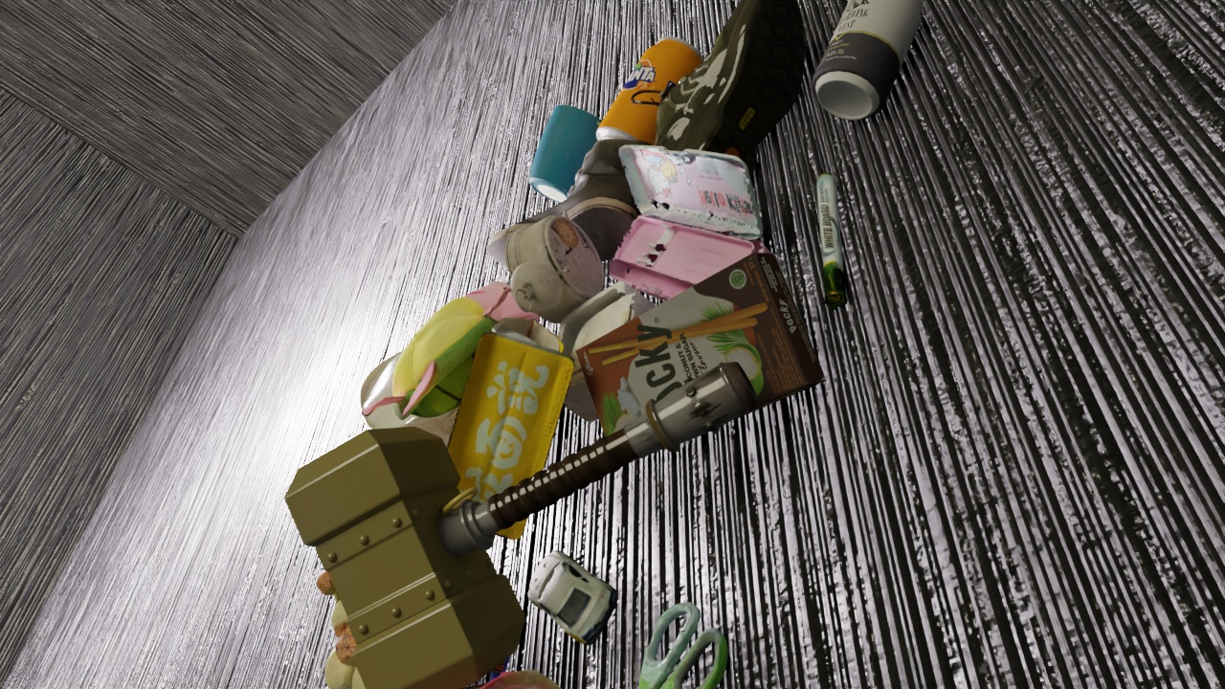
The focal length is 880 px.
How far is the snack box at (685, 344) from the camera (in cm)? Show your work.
Edges: (590, 398), (798, 312)
Physical size across the line of sight: about 17.4 cm
Size in pixels = sqrt((798 - 590)^2 + (398 - 312)^2) = 225 px
Depth = focal length * physical size / size in pixels = 880 * 17.4 / 225 = 68.1 cm
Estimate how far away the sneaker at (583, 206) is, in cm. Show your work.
Edges: (503, 264), (639, 141)
Physical size across the line of sight: about 20.9 cm
Size in pixels = sqrt((639 - 503)^2 + (264 - 141)^2) = 183 px
Depth = focal length * physical size / size in pixels = 880 * 20.9 / 183 = 100.5 cm
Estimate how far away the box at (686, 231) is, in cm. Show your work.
Edges: (618, 248), (764, 248)
Physical size across the line of sight: about 13.3 cm
Size in pixels = 764 - 618 = 146 px
Depth = focal length * physical size / size in pixels = 880 * 13.3 / 146 = 80.2 cm
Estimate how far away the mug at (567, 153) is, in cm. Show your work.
Edges: (582, 109), (540, 194)
Physical size across the line of sight: about 12.2 cm
Size in pixels = sqrt((582 - 540)^2 + (194 - 109)^2) = 95 px
Depth = focal length * physical size / size in pixels = 880 * 12.2 / 95 = 113.0 cm
